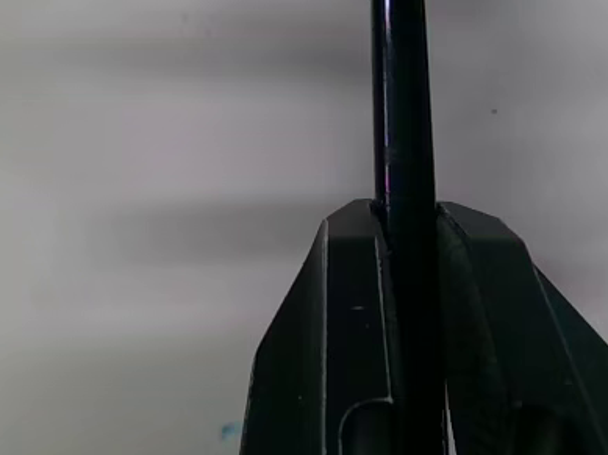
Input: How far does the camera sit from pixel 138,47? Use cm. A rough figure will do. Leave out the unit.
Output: 16
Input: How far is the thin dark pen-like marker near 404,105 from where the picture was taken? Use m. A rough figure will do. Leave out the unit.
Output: 0.09
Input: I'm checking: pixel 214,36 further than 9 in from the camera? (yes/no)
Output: no
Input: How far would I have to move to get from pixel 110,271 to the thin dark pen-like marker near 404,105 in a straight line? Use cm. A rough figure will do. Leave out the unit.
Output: 9
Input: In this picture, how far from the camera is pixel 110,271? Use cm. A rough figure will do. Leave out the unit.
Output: 15
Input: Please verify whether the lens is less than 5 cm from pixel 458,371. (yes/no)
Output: no
